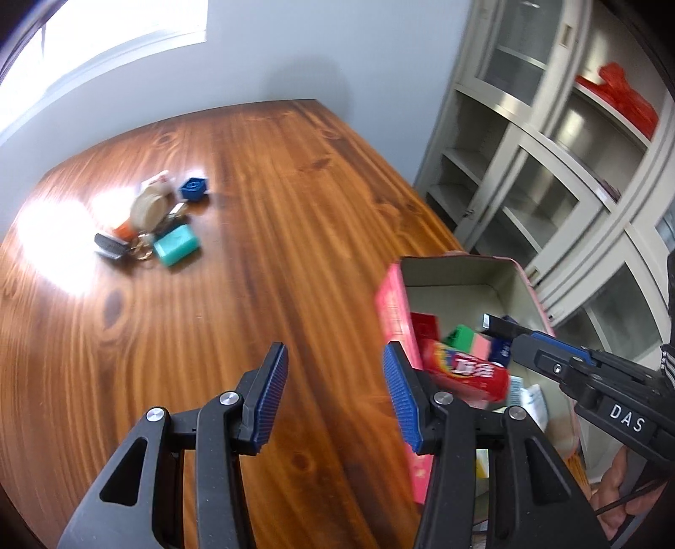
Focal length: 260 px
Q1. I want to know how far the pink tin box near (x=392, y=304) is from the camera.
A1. The depth is 225 mm.

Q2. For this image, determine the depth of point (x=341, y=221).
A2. Roughly 335 mm from the viewpoint.

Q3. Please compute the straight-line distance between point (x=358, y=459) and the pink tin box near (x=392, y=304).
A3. It comes to 139 mm.

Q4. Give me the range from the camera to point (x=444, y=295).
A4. About 283 mm from the camera.

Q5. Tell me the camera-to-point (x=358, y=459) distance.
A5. The camera is 177 mm from point (x=358, y=459).

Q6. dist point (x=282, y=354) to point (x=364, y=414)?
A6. About 132 mm apart.

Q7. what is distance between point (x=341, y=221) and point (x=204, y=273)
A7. It comes to 183 mm.

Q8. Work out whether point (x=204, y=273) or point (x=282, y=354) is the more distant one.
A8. My answer is point (x=204, y=273).

